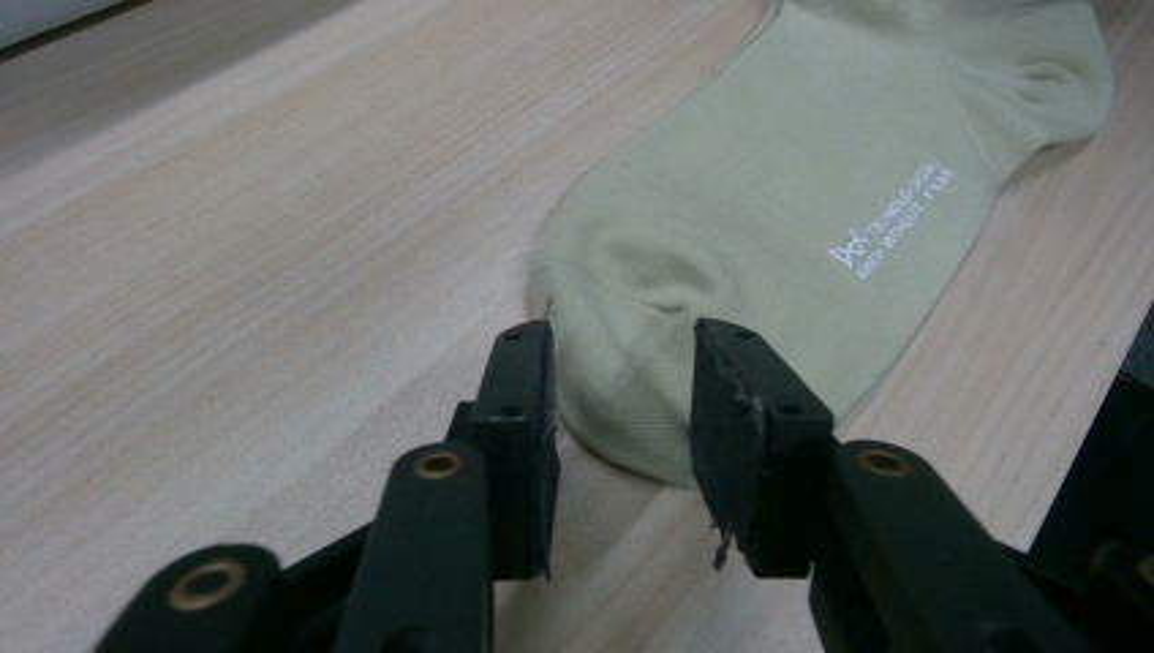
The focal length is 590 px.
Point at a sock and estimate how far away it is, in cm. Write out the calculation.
Position in the image: (782, 216)
Edge pixels: (711, 81), (919, 322)
Size in pixels = √((919 - 711)² + (322 - 81)²) = 318 px
Actual size ≈ 8.3 cm
Depth = focal length · actual size / size in pixels = 590 · 8.3 / 318 = 15.4 cm
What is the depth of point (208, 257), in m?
0.123
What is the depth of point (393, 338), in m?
0.120
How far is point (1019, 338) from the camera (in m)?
0.140
